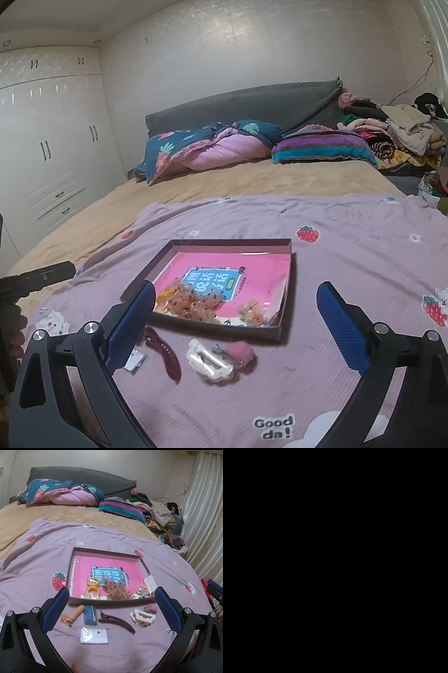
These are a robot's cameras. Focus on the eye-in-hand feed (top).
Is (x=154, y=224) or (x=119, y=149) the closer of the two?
(x=154, y=224)

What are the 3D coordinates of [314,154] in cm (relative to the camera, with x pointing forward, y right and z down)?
(107.2, 50.6, -39.9)

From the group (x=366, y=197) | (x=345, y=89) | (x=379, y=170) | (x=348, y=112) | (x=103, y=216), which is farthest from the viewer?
(x=345, y=89)

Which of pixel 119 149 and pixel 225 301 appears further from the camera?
pixel 119 149

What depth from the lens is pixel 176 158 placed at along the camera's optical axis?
1.337 metres

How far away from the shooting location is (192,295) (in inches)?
13.95

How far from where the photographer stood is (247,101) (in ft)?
6.070

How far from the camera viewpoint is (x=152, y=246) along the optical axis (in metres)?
0.584

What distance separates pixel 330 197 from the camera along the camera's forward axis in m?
0.648

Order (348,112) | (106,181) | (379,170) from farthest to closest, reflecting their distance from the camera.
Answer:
(106,181)
(348,112)
(379,170)

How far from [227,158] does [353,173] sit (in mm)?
795

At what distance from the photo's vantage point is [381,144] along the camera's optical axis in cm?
113.6

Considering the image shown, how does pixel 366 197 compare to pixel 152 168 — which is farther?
pixel 152 168

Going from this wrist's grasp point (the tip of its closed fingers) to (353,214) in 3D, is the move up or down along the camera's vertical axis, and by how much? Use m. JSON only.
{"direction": "up", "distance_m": 0.067}

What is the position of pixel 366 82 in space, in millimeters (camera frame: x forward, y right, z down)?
(1398, 1408, -1450)

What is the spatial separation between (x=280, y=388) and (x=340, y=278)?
22.3cm

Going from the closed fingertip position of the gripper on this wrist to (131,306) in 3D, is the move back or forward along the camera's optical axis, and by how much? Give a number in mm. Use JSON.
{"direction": "back", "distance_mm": 40}

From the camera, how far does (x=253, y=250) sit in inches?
18.62

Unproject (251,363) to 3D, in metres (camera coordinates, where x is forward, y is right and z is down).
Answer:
(0.242, 0.035, 0.191)

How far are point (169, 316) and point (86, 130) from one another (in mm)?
2830

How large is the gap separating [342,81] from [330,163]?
135.1 cm

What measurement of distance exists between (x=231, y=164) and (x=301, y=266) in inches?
44.02

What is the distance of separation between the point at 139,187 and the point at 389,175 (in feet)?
6.212

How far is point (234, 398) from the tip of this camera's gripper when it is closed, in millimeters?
193

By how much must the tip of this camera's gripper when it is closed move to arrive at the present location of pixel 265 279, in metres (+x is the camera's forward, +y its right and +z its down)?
(0.262, 0.071, 0.068)

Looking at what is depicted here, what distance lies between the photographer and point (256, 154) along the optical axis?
1339 millimetres

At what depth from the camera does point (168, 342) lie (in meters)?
0.299
